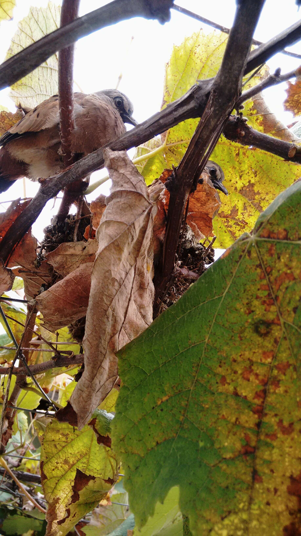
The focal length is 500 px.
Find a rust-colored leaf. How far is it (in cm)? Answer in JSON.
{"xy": [117, 282], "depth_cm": 24.2}
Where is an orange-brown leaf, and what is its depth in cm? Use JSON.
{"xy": [198, 206], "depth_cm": 35.4}
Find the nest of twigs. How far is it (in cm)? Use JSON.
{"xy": [190, 262], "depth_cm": 34.9}
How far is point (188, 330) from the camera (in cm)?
24.1
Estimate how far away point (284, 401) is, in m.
0.221
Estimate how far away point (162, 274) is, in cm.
30.3
